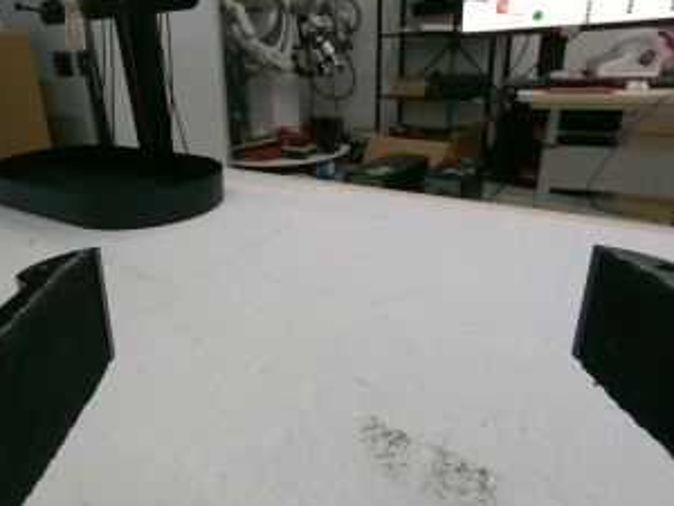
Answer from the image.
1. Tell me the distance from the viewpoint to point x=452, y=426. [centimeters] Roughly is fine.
19
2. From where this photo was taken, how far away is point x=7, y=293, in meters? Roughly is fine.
0.29
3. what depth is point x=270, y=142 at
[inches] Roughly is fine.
121
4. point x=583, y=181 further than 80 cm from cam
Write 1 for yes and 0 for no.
1
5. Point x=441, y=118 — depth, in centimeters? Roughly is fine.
313
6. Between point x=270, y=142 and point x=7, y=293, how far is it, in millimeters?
2884
